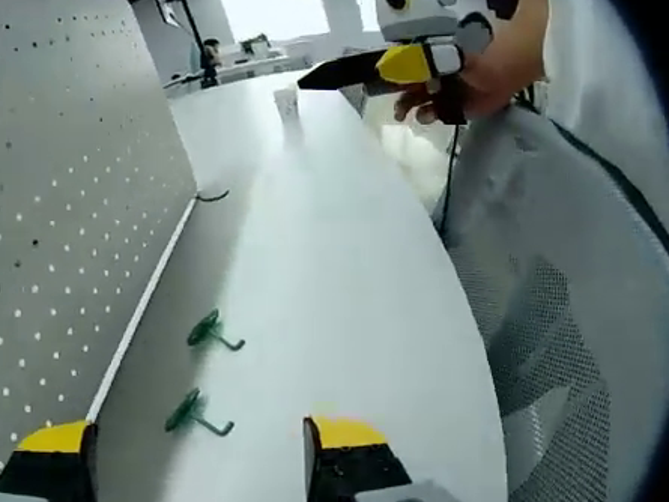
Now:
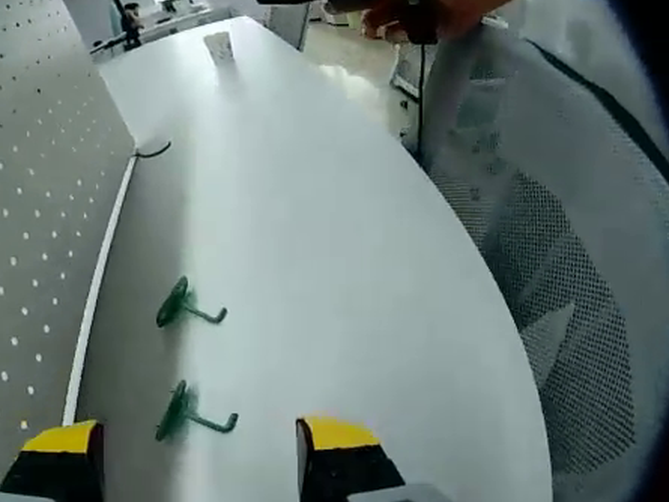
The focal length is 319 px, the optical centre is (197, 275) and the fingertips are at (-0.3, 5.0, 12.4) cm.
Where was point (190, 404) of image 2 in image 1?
[198, 408]
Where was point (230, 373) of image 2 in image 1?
[238, 390]
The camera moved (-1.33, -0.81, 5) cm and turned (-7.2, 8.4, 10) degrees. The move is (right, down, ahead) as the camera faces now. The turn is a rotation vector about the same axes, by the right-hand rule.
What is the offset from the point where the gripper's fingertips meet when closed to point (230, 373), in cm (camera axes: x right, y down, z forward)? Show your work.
Same point in image 1: (238, 390)
Lens distortion: too large to triangulate
Estimated depth: about 20.8 cm
Right of the camera: about 2.3 cm
Down from the camera: about 6.7 cm
Offset = (right, down, depth) - fingertips = (2.3, 6.7, 20.8) - (-0.3, 5.0, 12.4) = (2.6, 1.7, 8.4) cm
If I closed now, would that point be between the fingertips? no
